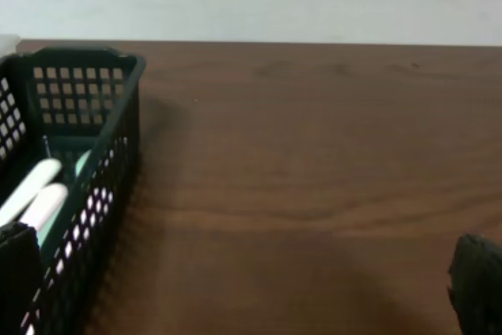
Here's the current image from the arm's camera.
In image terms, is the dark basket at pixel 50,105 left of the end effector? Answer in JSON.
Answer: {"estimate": true}
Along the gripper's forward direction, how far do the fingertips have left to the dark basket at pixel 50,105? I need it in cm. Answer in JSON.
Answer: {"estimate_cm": 28.9}
